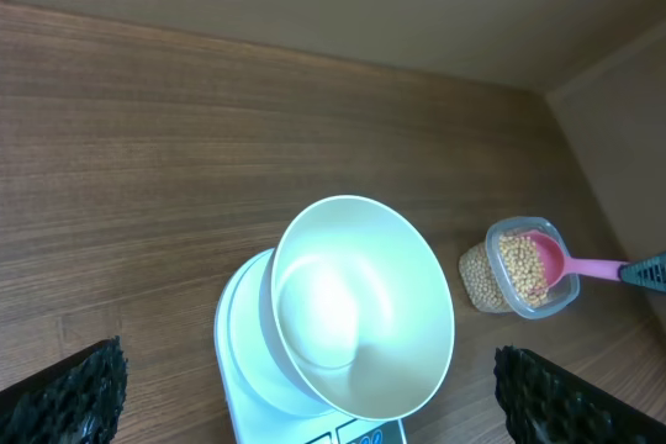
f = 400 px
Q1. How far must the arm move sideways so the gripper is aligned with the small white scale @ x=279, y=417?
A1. left by 3.1 cm

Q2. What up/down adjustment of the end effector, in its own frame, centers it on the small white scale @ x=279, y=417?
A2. down by 19.8 cm

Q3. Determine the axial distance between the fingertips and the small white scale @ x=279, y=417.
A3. about 13.9 cm

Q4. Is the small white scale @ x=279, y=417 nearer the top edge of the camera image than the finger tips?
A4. no

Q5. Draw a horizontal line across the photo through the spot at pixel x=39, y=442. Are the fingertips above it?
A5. yes

